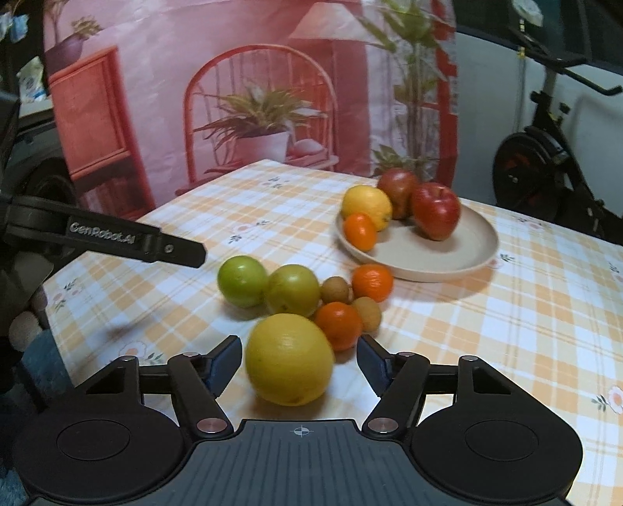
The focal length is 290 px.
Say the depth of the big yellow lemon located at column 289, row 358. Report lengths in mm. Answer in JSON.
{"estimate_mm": 151}
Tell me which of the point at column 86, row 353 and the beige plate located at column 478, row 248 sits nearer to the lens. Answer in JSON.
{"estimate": "point at column 86, row 353"}
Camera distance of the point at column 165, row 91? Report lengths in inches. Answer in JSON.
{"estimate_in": 21.4}
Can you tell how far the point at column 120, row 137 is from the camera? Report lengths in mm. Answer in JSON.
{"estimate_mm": 559}
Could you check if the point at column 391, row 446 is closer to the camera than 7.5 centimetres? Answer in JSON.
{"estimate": true}
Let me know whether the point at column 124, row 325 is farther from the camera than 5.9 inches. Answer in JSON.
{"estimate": true}
